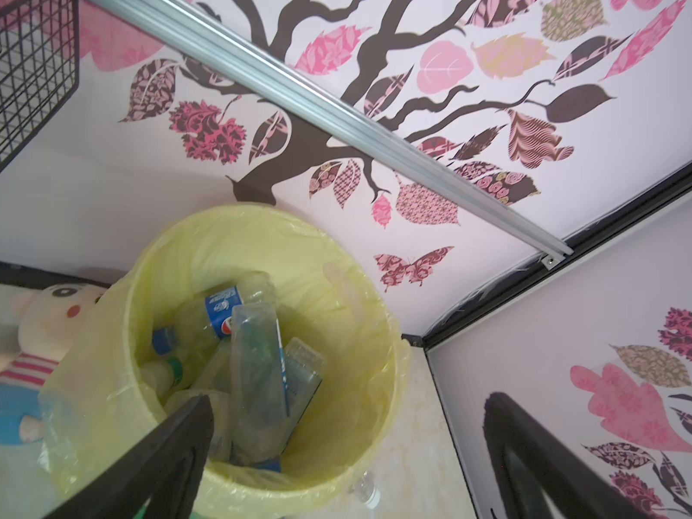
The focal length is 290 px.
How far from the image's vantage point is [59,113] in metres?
0.308

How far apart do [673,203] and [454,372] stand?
22.55 inches

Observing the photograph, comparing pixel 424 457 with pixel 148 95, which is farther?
pixel 424 457

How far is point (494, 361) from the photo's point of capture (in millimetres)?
738

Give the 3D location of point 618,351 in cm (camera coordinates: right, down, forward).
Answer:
(51.5, 16.2, 55.6)

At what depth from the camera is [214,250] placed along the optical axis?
0.346 meters

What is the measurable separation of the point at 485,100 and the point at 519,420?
0.394 meters

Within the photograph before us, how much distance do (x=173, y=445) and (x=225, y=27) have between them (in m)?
0.311

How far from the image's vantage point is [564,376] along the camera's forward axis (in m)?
0.616

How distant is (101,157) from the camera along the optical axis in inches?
13.80

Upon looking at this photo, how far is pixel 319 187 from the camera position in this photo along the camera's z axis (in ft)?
1.454

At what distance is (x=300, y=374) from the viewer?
1.097 ft

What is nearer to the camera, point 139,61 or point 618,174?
point 139,61

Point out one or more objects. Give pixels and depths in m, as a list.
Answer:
- pink-and-blue plush doll [47, 323]: 0.339 m

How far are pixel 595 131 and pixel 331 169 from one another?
403 mm

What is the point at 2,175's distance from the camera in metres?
0.344

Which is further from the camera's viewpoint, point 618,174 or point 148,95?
point 618,174

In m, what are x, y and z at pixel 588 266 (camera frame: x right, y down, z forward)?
(0.519, 0.013, 0.620)
